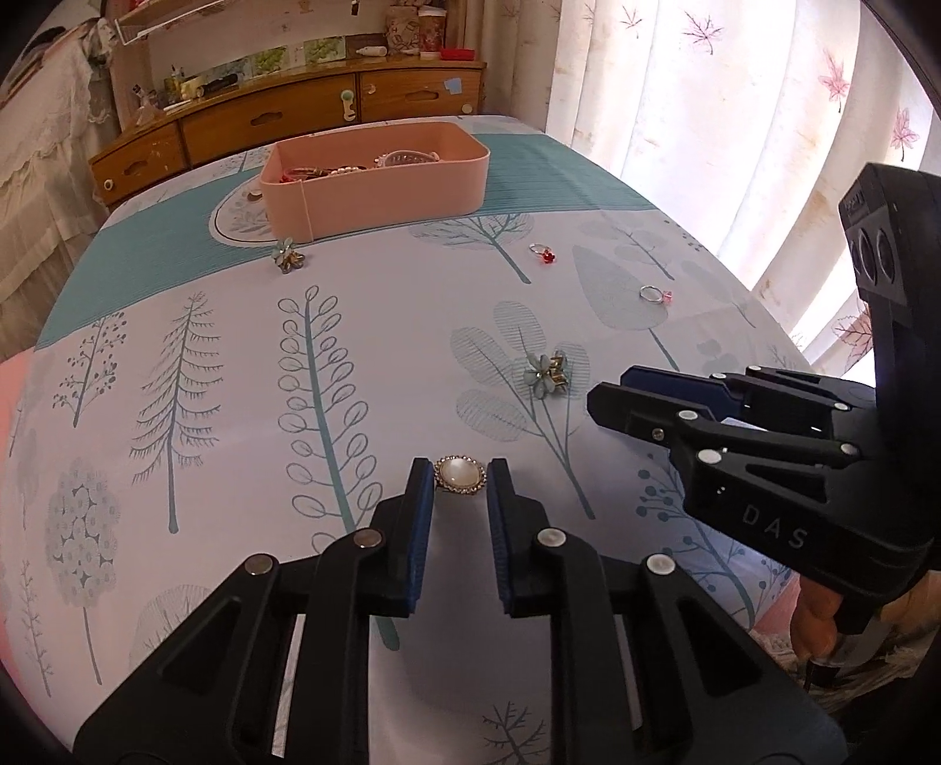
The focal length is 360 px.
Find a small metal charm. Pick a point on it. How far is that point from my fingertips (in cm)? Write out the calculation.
Where the fingertips would meet: at (461, 464), depth: about 13.1 cm
Small metal charm: at (459, 474), depth: about 13.5 cm
Forward = object depth - fingertip depth = 13.5 - 13.1 = 0.4 cm
Right of the fingertips: about -0.1 cm
Down from the fingertips: about 0.5 cm
Distance = sqrt(forward^2 + right^2 + down^2) = sqrt(0.4^2 + (-0.1)^2 + 0.5^2) = 0.6 cm
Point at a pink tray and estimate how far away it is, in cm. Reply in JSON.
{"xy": [305, 210], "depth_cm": 21.0}
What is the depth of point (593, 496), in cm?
13.6
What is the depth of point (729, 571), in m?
0.11
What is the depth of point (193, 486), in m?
0.12
